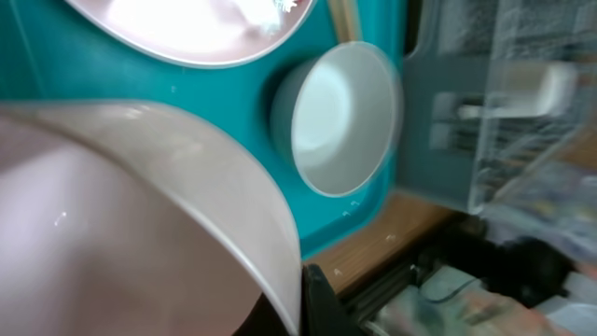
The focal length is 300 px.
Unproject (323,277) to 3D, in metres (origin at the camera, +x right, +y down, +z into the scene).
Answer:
(0.006, 0.029, 0.082)

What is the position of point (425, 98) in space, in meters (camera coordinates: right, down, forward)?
(0.132, -0.074, 0.317)

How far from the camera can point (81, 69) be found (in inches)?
6.45

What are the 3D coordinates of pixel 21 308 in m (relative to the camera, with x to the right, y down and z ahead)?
(-0.102, 0.051, 0.110)

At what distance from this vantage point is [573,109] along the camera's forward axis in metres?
0.578

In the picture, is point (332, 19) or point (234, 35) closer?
point (234, 35)

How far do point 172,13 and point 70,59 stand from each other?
6.1cm

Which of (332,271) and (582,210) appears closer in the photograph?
(332,271)

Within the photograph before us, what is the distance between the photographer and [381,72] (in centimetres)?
25.9

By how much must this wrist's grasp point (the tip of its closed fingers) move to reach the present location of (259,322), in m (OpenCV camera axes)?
(-0.007, -0.004, -0.036)

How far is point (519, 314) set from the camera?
395 millimetres

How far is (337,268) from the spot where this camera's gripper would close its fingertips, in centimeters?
28.8

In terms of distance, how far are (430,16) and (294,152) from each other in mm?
201

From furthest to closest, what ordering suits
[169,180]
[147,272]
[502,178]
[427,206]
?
[427,206] → [502,178] → [147,272] → [169,180]

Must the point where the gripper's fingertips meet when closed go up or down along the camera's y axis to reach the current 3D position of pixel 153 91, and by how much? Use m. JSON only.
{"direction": "up", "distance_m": 0.082}

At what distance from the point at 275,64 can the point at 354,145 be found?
0.109 metres

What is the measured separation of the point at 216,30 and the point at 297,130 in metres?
0.101

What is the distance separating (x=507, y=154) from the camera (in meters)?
0.454

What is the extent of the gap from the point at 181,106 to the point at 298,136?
102 millimetres

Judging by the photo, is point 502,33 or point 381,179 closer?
point 502,33

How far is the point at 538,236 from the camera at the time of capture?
85.5 cm

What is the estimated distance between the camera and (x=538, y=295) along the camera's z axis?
37.6 cm

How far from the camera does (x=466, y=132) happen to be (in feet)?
0.971

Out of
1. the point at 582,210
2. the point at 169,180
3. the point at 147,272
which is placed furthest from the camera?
the point at 582,210

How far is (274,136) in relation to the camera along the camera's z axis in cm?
24.3

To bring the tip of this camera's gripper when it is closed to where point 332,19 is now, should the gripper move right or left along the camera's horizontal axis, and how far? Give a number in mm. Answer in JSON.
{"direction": "right", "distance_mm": 29}

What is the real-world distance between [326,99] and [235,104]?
3.45 inches
